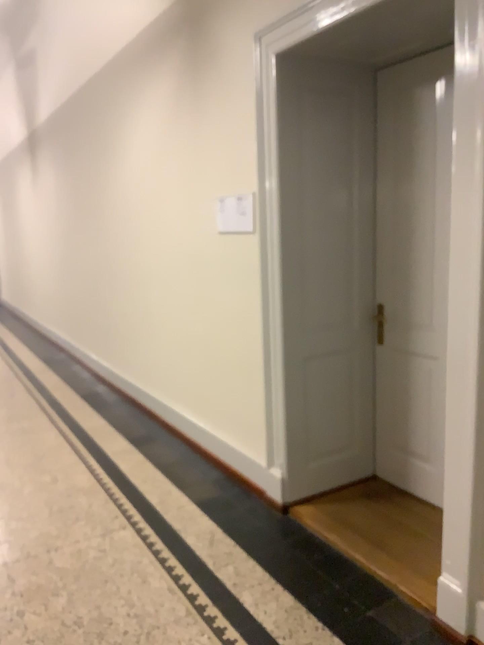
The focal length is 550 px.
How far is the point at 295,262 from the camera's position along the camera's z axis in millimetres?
2797

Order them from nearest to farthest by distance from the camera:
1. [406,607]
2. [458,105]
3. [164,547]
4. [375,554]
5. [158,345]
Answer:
1. [458,105]
2. [406,607]
3. [375,554]
4. [164,547]
5. [158,345]

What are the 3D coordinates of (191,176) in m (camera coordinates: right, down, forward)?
(-0.33, -0.92, 3.61)

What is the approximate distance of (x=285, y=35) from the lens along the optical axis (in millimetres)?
2502

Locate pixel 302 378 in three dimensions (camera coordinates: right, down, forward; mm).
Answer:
(328, 333, 2906)

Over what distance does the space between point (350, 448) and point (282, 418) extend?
0.57 m

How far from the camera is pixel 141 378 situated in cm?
491

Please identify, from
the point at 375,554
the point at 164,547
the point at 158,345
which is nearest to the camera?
the point at 375,554

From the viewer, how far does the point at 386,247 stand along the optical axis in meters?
3.00

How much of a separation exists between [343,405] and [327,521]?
25.4 inches

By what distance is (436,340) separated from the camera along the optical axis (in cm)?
274

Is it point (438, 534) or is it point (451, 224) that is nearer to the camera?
point (451, 224)

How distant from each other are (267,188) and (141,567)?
1.94 meters

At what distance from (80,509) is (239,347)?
129 cm

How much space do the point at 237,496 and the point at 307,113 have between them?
2.13 m

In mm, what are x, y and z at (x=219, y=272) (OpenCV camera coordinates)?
(-135, -270, 3408)

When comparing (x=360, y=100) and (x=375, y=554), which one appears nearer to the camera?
(x=375, y=554)

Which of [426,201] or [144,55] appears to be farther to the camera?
[144,55]

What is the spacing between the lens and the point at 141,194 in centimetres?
448

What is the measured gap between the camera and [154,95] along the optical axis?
401 cm

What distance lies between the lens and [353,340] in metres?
3.10

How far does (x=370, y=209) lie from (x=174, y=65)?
1691 mm

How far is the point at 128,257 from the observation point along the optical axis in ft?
16.0
